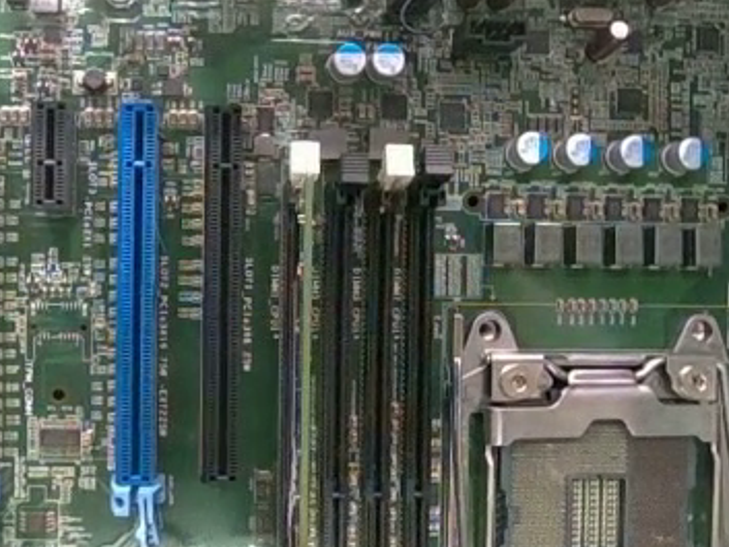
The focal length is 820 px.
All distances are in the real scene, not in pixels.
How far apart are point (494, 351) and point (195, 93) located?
0.326 ft

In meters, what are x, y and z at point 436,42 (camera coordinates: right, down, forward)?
(0.018, -0.059, 0.213)

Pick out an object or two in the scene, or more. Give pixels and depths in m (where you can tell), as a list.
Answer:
- empty processor socket [593, 504]: 0.214 m
- ram [306, 403]

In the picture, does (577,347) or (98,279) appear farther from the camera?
(577,347)

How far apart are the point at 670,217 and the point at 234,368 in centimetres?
11.9

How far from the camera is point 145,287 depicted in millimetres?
190

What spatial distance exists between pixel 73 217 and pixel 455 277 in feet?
0.318

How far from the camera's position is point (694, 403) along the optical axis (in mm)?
217

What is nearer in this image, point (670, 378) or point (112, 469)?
point (112, 469)

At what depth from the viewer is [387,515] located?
20.4cm

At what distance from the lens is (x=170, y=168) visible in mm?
199

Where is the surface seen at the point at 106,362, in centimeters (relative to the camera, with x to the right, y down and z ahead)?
(-6.4, 2.2, 19.4)

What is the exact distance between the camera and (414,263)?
207 mm

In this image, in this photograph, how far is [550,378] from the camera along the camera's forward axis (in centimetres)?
21.1

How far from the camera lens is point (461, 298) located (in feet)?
0.694

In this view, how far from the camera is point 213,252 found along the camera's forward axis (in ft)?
0.645

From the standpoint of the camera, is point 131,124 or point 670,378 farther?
point 670,378
